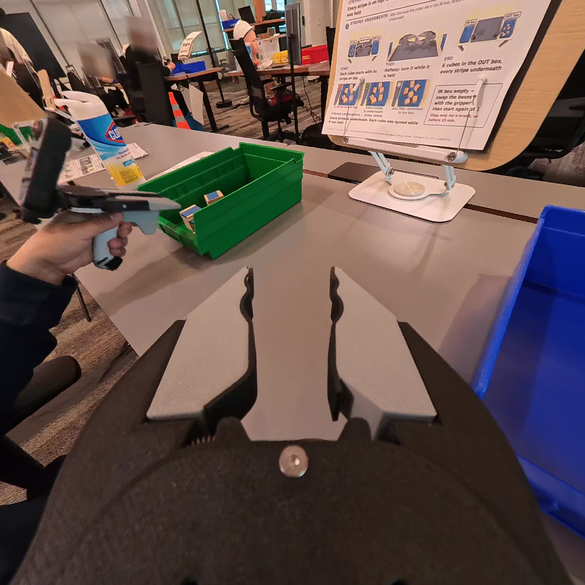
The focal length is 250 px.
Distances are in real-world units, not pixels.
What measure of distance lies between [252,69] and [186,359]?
3195 millimetres

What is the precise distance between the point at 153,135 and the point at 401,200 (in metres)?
1.310

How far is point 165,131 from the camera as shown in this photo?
1.257 m

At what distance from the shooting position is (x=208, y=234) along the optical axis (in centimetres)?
42.3

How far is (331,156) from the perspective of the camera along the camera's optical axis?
756 mm

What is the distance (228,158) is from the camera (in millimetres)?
606

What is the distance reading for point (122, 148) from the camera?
696 millimetres

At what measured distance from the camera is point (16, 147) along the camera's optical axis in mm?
1656

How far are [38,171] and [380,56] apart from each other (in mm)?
508

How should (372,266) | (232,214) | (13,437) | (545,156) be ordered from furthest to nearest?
(545,156)
(13,437)
(232,214)
(372,266)

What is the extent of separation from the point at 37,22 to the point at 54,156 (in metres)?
8.107

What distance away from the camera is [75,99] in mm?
610

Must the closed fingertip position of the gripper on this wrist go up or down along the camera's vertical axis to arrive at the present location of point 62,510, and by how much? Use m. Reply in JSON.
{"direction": "down", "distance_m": 0.055}

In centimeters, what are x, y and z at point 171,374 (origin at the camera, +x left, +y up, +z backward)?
(3.5, -2.4, -7.2)

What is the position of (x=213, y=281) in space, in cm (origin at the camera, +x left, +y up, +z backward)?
(13.6, 1.9, -42.4)

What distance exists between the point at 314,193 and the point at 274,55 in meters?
3.083

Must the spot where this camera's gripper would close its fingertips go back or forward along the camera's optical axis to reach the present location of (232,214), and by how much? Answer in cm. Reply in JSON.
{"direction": "forward", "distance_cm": 28.9}

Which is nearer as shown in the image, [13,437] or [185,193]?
[185,193]

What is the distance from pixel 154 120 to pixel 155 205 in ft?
7.385

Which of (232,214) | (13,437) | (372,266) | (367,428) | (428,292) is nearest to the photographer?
(367,428)

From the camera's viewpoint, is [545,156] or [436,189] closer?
[436,189]

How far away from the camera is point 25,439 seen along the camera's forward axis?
1.036 meters

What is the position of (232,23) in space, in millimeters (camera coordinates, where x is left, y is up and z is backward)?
(1057, 4701, -4291)

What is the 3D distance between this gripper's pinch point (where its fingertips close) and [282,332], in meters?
0.196

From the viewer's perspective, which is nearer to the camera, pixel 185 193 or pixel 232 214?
pixel 232 214

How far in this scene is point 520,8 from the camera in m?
0.279

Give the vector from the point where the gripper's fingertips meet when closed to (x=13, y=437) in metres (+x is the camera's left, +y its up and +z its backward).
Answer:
(1.194, -0.633, -0.897)
